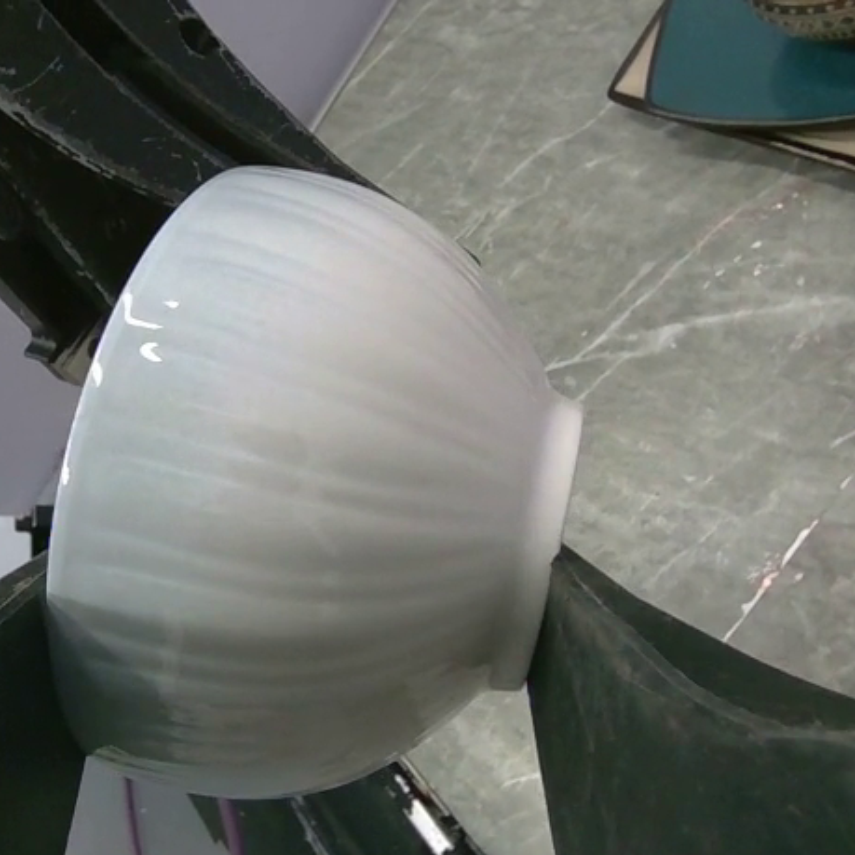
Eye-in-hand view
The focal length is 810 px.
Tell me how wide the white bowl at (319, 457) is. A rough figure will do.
~3 inches

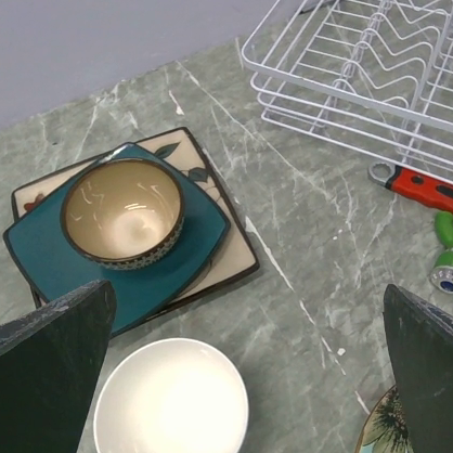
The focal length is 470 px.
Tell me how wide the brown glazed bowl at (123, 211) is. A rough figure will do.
~4 inches

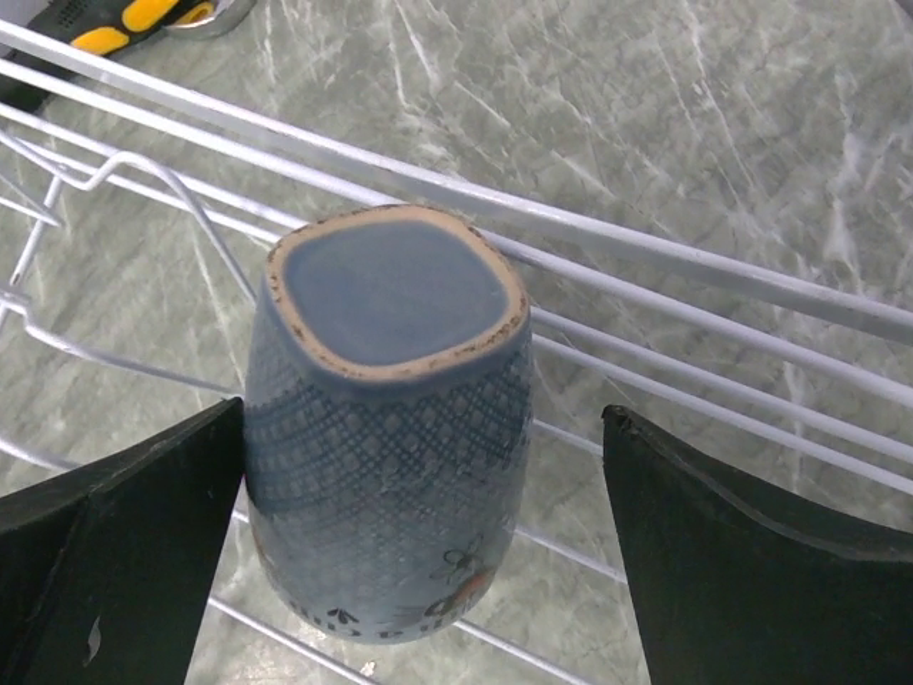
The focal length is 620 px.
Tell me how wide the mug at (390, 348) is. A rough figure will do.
~2 inches

